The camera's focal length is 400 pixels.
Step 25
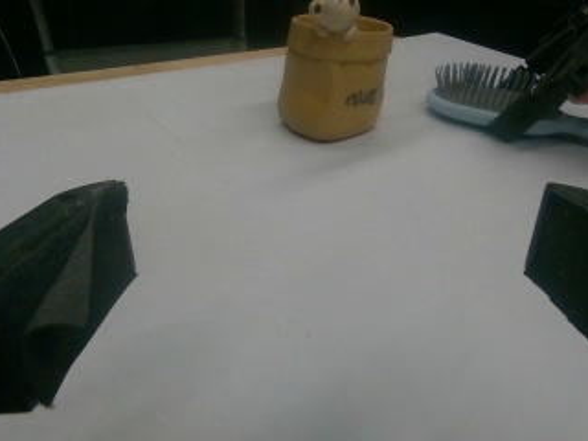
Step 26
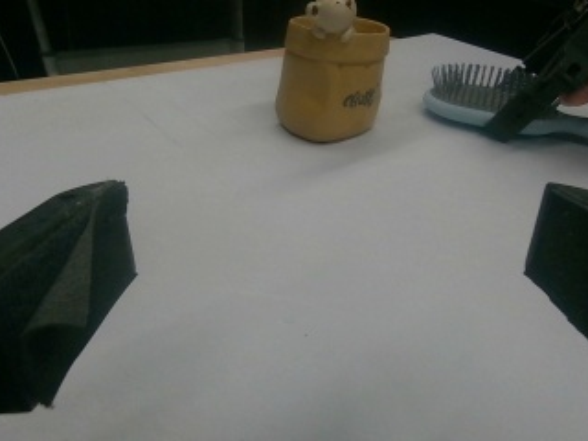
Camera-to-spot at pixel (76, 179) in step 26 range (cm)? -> 24.6
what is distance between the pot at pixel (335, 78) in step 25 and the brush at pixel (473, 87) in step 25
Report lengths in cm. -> 15.7
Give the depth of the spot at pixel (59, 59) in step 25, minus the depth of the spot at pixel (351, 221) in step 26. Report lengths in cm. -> 123.2
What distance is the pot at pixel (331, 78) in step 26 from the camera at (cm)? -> 27.5
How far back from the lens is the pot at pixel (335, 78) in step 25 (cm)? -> 27.5
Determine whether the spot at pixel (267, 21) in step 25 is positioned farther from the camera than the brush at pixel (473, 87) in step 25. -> yep
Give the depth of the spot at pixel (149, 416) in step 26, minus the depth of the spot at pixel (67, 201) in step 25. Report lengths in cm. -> 5.6
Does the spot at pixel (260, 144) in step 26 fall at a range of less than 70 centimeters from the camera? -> yep
